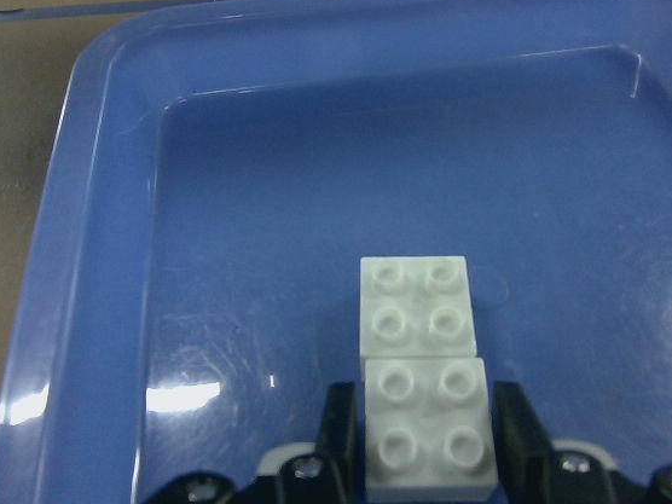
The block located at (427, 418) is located 0.8 in from the end effector's fingertips.
